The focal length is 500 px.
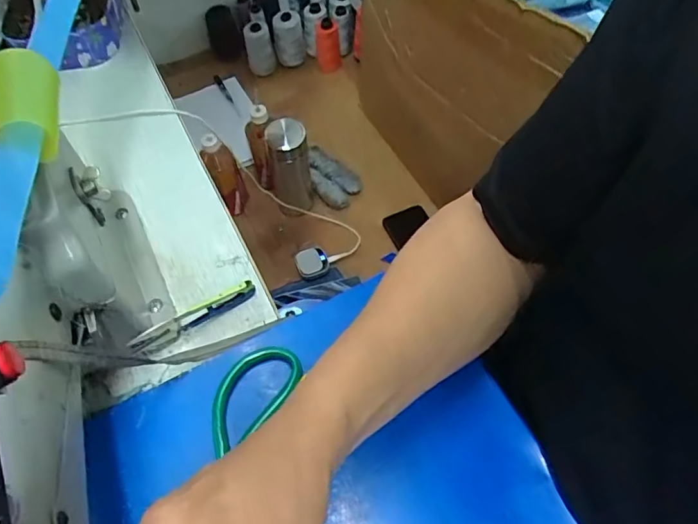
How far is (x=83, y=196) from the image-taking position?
1.211 feet

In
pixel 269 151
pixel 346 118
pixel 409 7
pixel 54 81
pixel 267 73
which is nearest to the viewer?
pixel 54 81

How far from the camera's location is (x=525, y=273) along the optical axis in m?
0.36

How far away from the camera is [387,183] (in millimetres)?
1034

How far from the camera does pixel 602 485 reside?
343 mm

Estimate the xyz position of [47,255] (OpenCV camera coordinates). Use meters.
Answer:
(-0.191, -0.004, 0.306)

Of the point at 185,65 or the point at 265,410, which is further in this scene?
the point at 185,65

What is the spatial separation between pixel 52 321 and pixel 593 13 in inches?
30.74

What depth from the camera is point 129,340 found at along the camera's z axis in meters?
0.40

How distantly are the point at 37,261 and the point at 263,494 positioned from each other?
0.21 meters

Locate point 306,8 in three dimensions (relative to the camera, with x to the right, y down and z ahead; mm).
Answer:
(-88, -516, 1021)

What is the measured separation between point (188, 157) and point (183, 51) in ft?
2.22

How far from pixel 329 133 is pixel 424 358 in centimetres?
80.0

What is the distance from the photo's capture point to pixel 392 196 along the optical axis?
1.02 m

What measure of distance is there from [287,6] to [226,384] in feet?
3.19

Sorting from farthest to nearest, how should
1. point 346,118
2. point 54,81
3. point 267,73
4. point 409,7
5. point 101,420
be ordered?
point 267,73 → point 346,118 → point 409,7 → point 101,420 → point 54,81

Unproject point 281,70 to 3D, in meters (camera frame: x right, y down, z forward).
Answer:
(-0.153, -0.432, 1.131)

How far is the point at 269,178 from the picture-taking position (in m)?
0.97

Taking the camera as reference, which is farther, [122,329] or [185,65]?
[185,65]

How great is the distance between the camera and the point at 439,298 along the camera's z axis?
1.076 feet

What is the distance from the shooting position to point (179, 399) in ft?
1.31

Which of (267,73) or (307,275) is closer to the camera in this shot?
(307,275)

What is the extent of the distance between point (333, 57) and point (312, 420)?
0.97 m
